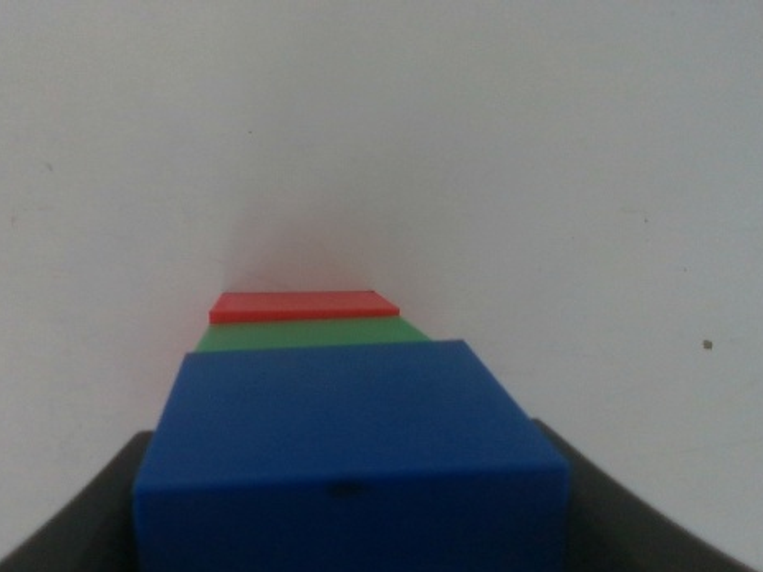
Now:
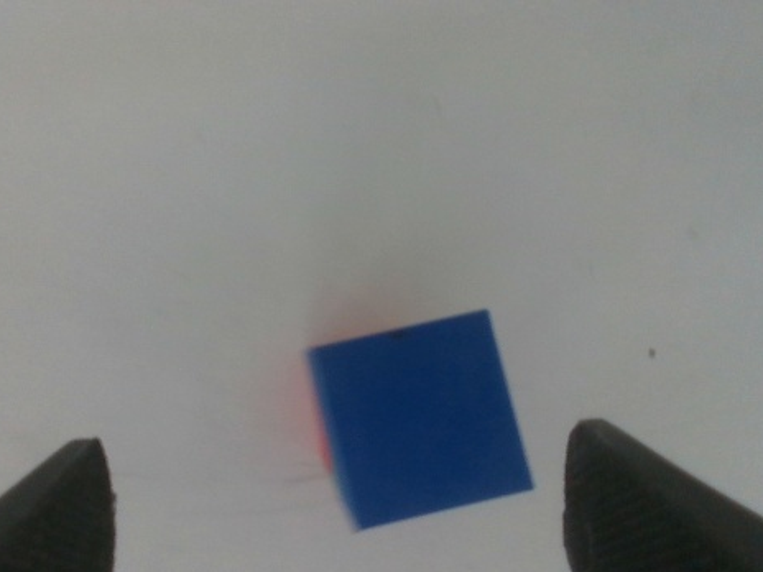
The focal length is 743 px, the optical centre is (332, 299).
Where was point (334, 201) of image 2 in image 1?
[272, 60]
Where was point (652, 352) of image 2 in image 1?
[690, 328]
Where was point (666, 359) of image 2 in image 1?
[709, 339]
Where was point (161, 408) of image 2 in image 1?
out of view
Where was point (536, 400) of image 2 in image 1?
[522, 377]
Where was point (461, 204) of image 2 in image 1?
[458, 86]
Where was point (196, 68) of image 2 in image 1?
out of view
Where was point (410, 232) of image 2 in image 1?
[378, 121]
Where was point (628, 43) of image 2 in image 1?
out of view
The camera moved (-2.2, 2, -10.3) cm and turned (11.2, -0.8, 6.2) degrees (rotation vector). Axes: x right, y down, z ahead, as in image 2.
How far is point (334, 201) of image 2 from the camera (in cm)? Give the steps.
Match in image 1: (272, 60)
Lens distortion: small
With the camera's turn undone = (272, 60) rotated by (-11.2, 0.8, -6.2) degrees = (268, 219)
Parallax in x = 268 - 334 = -66 px
Pixels from centre = 268 - 332 = -64 px
Depth = (focal length * move right - pixels from centre * move ahead) / parallax = (743 * (-2.2) - (-64) * (-10.3)) / (-66) = (-1634.6 - 659.2) / (-66) = -2293.8 / (-66) = 34.8 cm
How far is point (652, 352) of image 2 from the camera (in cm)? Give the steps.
Match in image 1: (690, 328)
Lens distortion: small
With the camera's turn undone = (690, 328) rotated by (-11.2, 0.8, -6.2) degrees = (720, 436)
Parallax in y = 436 - 352 = 84 px
Pixels from centre = 436 - 299 = 137 px
Depth = (focal length * move down - pixels from centre * move ahead) / parallax = (743 * 2 - 137 * (-10.3)) / 84 = (1486 - (-1411.1)) / 84 = 2897.1 / 84 = 34.5 cm
